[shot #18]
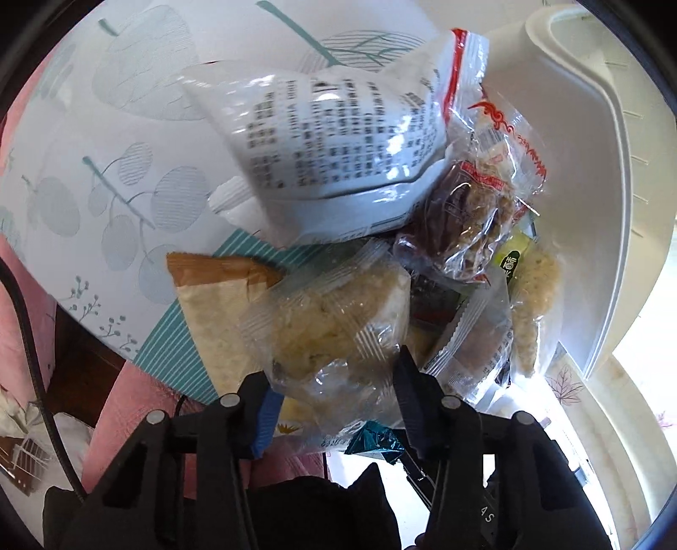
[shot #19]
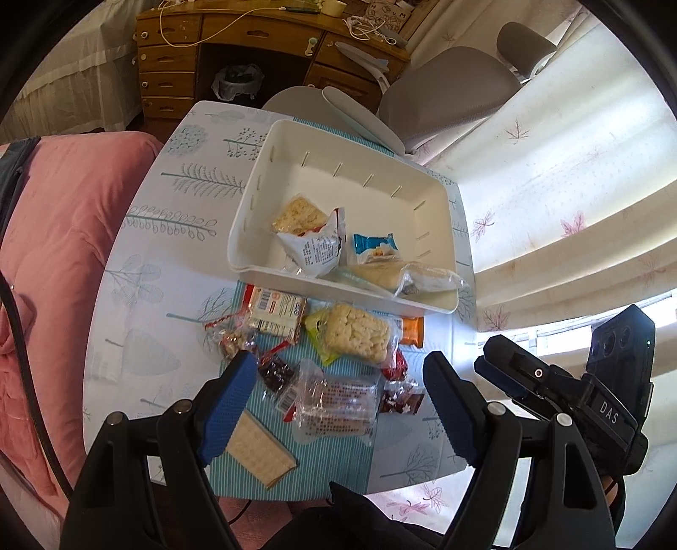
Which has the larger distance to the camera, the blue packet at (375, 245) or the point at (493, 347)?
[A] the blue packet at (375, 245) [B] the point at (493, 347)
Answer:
[A] the blue packet at (375, 245)
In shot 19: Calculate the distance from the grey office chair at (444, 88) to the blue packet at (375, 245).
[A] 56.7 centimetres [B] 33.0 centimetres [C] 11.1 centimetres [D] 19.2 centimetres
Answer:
[A] 56.7 centimetres
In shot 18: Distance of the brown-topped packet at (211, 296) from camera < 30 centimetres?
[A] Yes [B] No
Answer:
[A] Yes
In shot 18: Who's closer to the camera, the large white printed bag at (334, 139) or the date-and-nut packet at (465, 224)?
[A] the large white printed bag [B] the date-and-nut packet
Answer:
[A] the large white printed bag
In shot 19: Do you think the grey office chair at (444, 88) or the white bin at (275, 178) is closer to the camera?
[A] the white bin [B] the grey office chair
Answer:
[A] the white bin
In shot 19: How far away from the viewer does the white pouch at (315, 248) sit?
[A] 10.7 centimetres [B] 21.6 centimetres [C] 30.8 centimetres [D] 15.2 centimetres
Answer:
[C] 30.8 centimetres
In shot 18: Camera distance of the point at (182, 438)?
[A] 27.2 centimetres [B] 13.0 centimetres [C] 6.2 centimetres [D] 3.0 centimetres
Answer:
[C] 6.2 centimetres
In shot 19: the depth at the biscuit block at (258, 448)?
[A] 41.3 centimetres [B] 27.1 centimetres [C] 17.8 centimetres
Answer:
[B] 27.1 centimetres
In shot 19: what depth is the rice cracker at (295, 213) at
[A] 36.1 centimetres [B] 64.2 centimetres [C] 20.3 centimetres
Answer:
[A] 36.1 centimetres
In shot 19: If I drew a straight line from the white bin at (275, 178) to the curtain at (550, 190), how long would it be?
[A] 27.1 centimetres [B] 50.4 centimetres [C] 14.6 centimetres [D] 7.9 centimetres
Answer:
[B] 50.4 centimetres
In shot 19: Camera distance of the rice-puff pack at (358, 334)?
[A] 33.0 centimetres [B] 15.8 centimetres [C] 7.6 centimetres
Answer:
[A] 33.0 centimetres
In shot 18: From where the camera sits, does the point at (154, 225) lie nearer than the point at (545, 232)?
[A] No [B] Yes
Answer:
[B] Yes
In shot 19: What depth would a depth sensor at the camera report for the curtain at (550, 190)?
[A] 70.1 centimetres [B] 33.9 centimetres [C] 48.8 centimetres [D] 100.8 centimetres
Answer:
[B] 33.9 centimetres
